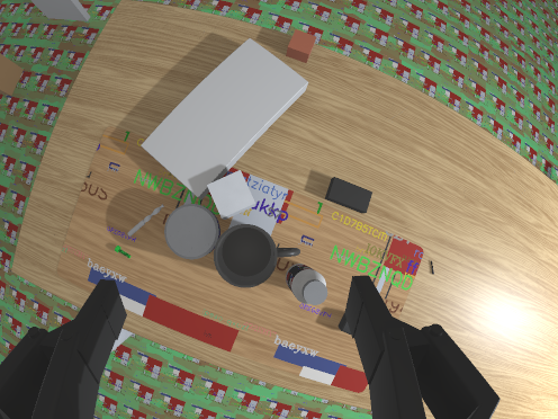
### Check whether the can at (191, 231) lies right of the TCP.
no

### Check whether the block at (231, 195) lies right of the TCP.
no

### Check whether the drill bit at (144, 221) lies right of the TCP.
no

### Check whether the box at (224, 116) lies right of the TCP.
no

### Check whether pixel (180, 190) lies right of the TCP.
no

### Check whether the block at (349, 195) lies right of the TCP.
yes

